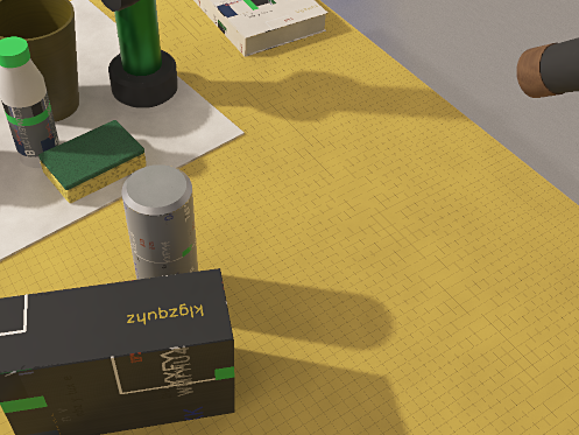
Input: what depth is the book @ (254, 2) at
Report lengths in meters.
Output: approximately 0.911 m
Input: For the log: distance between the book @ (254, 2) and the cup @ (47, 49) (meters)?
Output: approximately 0.304 m
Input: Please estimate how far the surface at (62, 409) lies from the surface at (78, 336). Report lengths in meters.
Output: approximately 0.065 m
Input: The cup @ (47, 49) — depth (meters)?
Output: approximately 0.703 m
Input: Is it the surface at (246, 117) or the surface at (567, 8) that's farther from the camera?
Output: the surface at (567, 8)
